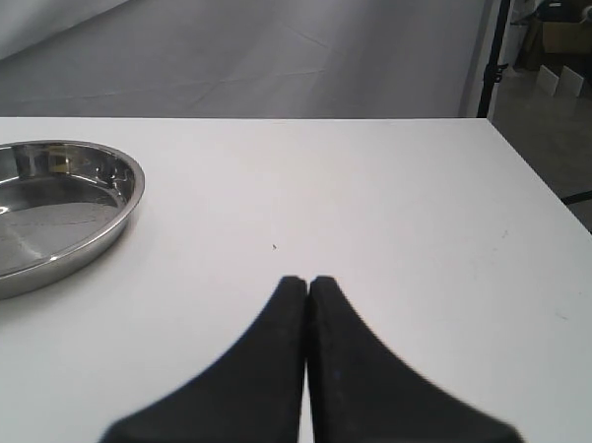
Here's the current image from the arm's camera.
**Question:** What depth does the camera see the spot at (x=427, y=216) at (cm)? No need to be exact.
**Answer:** 47

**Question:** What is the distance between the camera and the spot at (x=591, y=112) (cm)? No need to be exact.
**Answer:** 246

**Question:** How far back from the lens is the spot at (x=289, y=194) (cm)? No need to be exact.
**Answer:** 50

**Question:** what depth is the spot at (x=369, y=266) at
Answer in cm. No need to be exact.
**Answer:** 41

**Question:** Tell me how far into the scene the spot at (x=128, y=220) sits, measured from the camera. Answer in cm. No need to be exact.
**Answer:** 44

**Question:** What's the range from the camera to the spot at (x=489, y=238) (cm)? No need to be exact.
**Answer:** 44

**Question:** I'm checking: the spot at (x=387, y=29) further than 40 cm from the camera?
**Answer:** Yes

